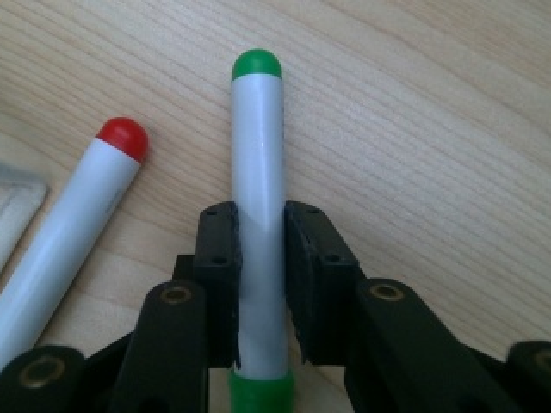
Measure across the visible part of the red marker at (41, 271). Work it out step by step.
Actual size ≈ 1.4 cm
Opposite edges: (23, 260), (67, 286)
Size in the image = sqrt((67 - 23)^2 + (286 - 260)^2) = 51 px
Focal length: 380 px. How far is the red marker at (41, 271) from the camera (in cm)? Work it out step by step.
Distance from the camera = focal length * actual size / size in the image = 380 * 1.4 / 51 = 10.4 cm
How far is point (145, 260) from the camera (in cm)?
11.2
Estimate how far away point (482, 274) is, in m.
0.107
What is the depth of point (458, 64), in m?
0.115
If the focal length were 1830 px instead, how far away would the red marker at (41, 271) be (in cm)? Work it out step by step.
Distance from the camera = focal length * actual size / size in the image = 1830 * 1.4 / 51 = 50.2 cm
